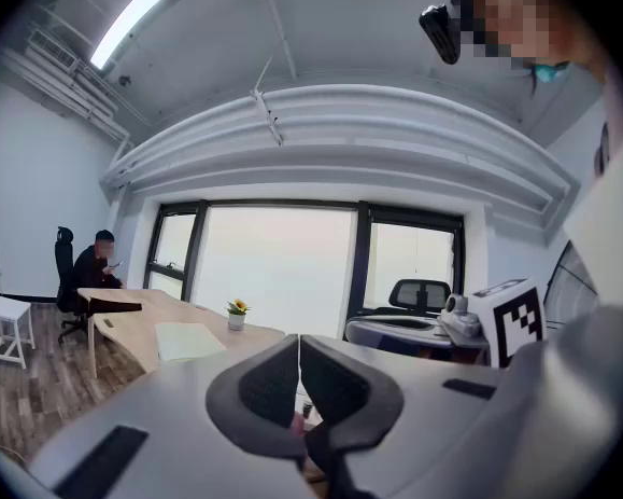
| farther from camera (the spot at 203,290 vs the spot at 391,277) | the spot at 203,290 |
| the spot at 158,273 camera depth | 1.59 metres |
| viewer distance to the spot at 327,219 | 1.42 metres |
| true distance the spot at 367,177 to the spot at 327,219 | 0.49 metres |
